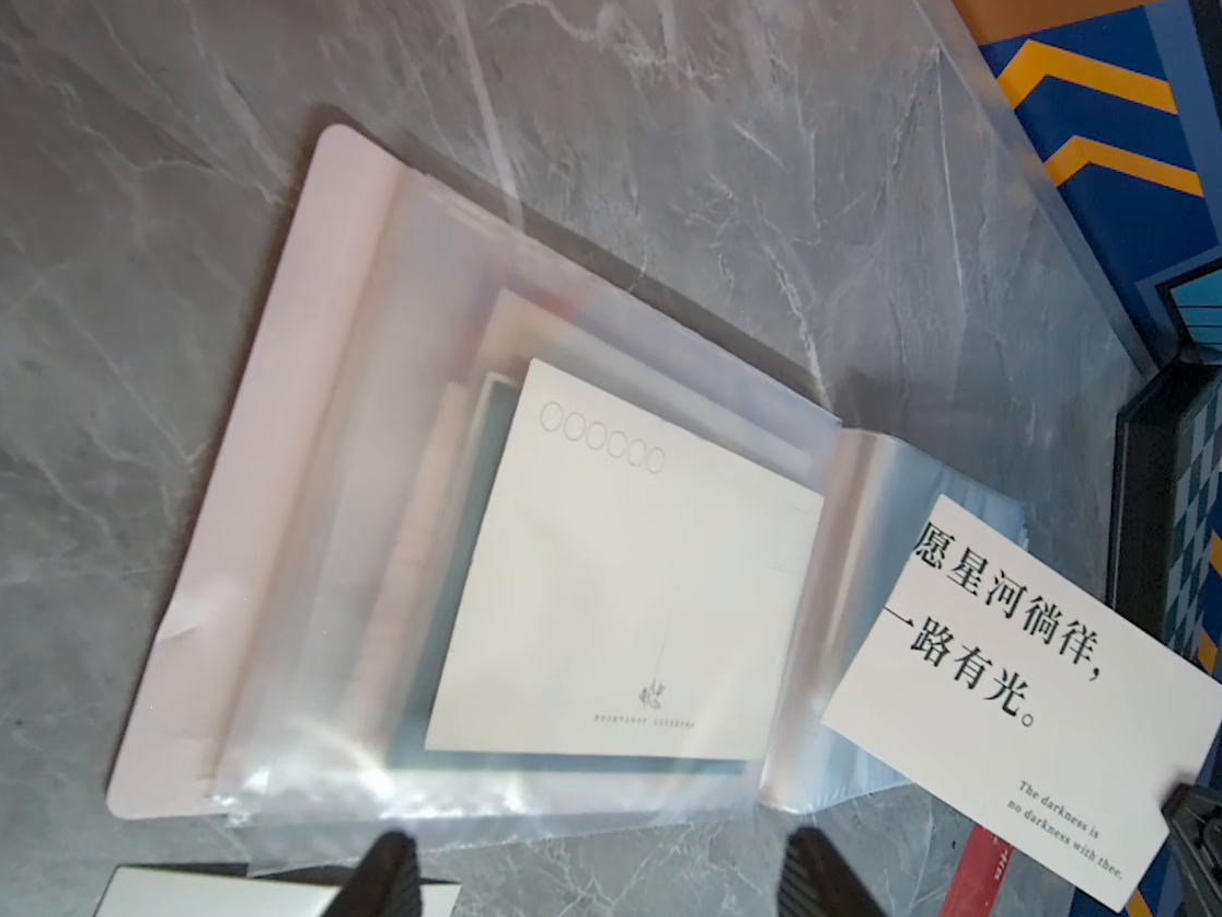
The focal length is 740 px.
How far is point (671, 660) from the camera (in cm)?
23.1
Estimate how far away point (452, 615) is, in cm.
18.3
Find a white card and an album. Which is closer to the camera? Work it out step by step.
White card: at (1024, 685), depth ≈ 28.2 cm
Album: at (263, 445), depth ≈ 16.0 cm
Depths: 16.0 < 28.2
Closer: album
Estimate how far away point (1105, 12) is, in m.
0.34
